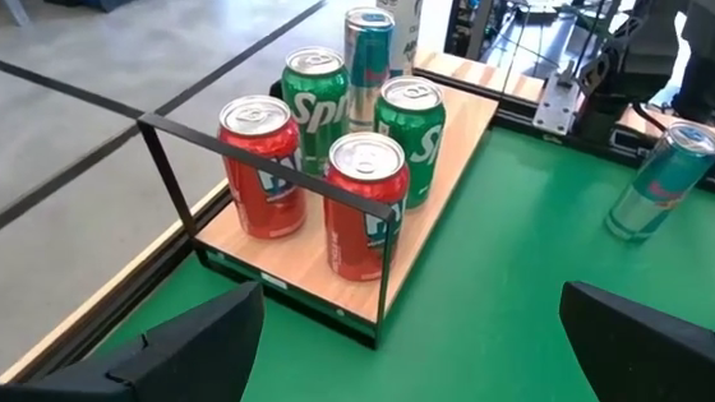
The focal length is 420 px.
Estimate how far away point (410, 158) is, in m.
0.381
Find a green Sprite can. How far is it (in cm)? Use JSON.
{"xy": [410, 109], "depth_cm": 35.5}
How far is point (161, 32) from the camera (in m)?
2.853
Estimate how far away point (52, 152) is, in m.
1.873
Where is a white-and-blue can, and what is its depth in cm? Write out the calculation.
Pixel: (682, 158)
Opposite edges: (624, 239), (703, 126)
Size in the image = √((703 − 624)² + (239 − 126)²) = 138 px
True size ≈ 14.4 cm
Depth = focal length × true size / size in the image = 420 × 14.4 / 138 = 43.8 cm
